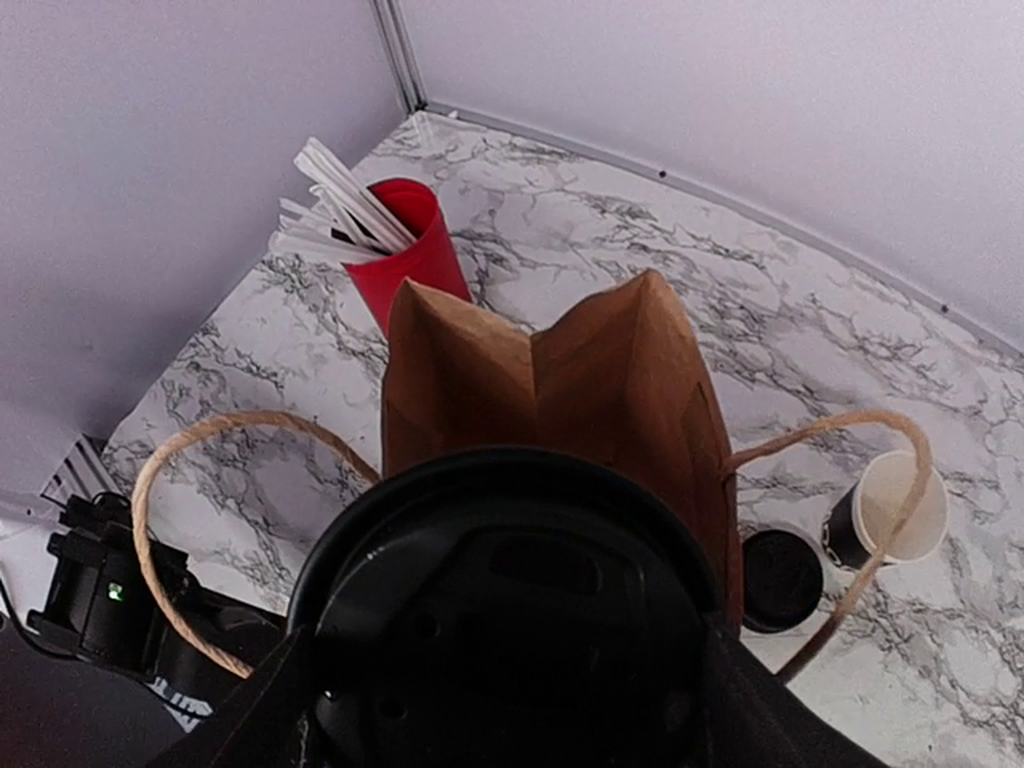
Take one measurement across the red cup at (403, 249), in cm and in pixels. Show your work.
Real span ≈ 9.3 cm
Edge pixels: (350, 274), (446, 231)
Span in pixels = √((446 - 350)² + (274 - 231)²) = 105 px
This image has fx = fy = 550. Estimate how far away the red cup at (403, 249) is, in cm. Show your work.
Distance from the camera = focal length · real span / span in pixels = 550 · 9.3 / 105 = 48.7 cm
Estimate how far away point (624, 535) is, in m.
0.092
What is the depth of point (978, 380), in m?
0.465
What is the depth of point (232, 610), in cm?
25.8
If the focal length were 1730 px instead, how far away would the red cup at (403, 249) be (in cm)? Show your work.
Distance from the camera = focal length · real span / span in pixels = 1730 · 9.3 / 105 = 153.2 cm
